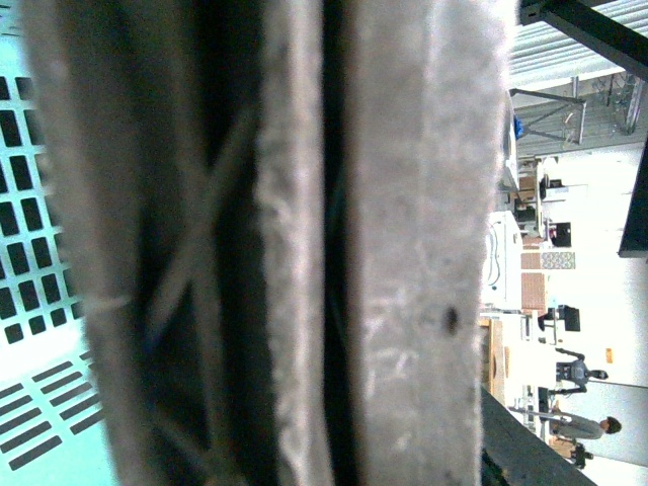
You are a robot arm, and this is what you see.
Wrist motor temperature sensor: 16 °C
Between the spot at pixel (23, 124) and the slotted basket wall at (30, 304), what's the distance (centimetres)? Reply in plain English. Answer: roughly 11.6 cm
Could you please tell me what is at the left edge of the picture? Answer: It is a pale turquoise surface with rows of slots, like the side of a plastic basket.
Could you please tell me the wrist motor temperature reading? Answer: The wrist motor temperature reading is 16 °C.
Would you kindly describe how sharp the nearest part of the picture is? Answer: Blurry and out of focus.
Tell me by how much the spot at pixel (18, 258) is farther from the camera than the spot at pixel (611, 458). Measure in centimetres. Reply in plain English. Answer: Close to 19.7 cm.
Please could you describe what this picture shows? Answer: A blurry grey and dark object fills the middle of the view very close to the camera, with a pale turquoise slotted surface on the left and a cluttered room seen at a tilt on the right.
